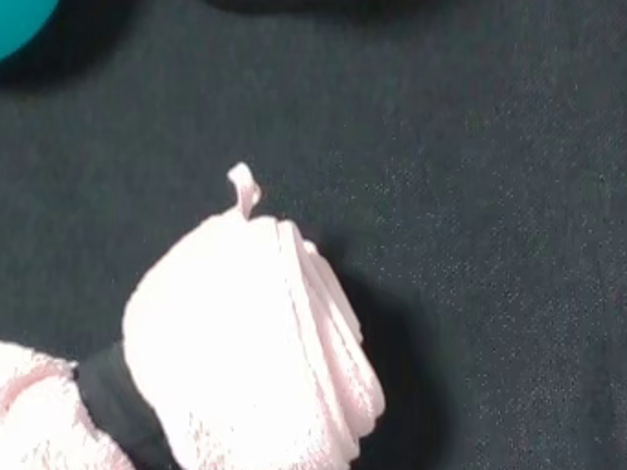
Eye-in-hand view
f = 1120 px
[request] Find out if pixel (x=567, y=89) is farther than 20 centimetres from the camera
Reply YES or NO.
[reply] YES.
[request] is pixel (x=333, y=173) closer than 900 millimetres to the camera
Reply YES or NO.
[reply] YES.
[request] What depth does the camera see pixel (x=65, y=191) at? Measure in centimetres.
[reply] About 47.7 centimetres.
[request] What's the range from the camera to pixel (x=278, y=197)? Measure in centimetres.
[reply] About 47.1 centimetres.
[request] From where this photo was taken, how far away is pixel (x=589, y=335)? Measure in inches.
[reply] About 17.6 inches.
